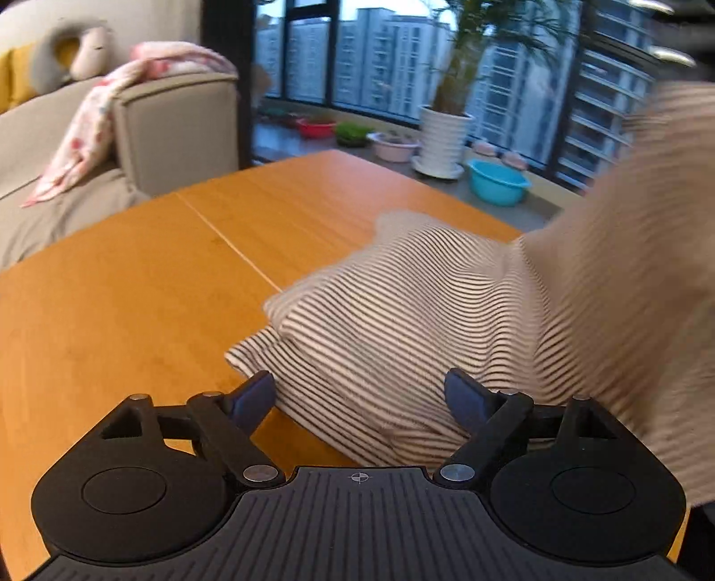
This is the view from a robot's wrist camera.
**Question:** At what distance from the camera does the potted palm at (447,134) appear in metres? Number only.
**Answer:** 1.69

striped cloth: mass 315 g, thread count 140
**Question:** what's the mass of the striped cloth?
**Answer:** 315 g

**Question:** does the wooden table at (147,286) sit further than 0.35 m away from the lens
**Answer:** no

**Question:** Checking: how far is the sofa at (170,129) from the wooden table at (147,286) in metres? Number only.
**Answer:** 0.48

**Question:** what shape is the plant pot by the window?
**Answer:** roughly cylindrical, wider at the rim

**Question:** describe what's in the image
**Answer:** A black two-fingered gripper is over a striped cloth on an orange-brown table, with a sofa, potted plants and large windows facing tall buildings behind.

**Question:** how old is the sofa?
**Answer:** can't tell from a photo

